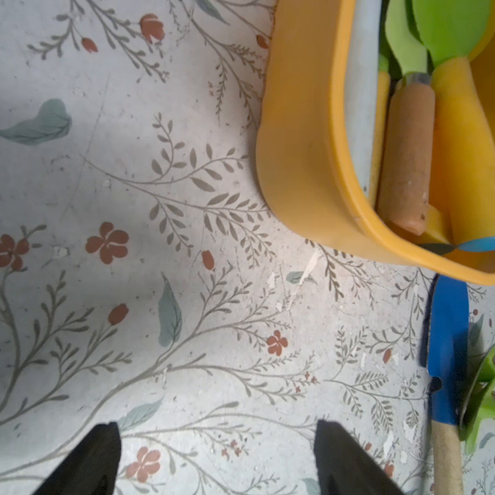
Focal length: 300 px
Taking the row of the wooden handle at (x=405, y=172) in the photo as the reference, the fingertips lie below it.
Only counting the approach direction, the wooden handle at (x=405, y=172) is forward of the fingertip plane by 0.10 m.
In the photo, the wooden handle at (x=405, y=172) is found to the right of the gripper.
